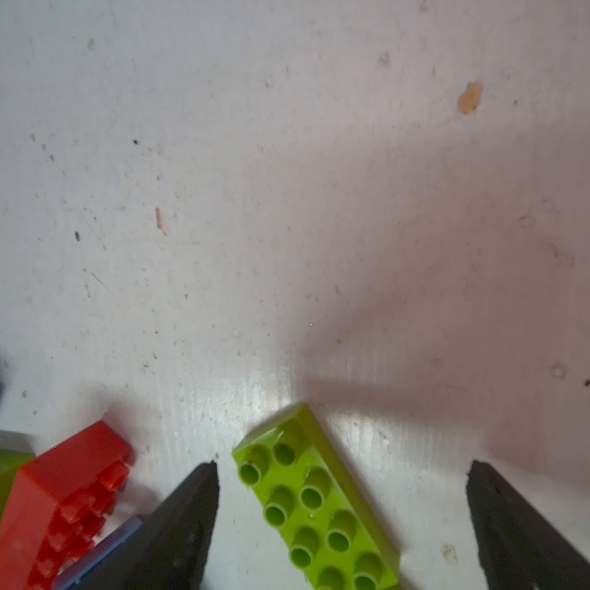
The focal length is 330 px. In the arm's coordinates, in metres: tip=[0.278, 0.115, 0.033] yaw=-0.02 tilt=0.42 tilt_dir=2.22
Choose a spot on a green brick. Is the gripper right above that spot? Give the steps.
Green brick: pixel (319, 505)
Spot straight below the gripper: (353, 435)
Gap right in the image ≈ -0.009 m
Gap up in the image ≈ -0.019 m
Image right, in the arm's axes = (cos(yaw), sin(yaw)) = (cos(-0.02), sin(-0.02)) = (1.000, -0.020)
Image up, in the arm's axes = (-sin(yaw), cos(yaw)) = (0.020, 1.000)
Move = gap right · image right + gap up · image up = -0.009 · (1.000, -0.020) + (-0.019) · (0.020, 1.000) = (-0.009, -0.019) m
Goal = tip + move = (0.278, 0.115) + (-0.009, -0.019) = (0.269, 0.096) m
Distance to move = √((-0.009)² + (-0.019)²) = 0.021 m
Lined up (within 0.02 m)? 0.021 ≥ 0.02, so no
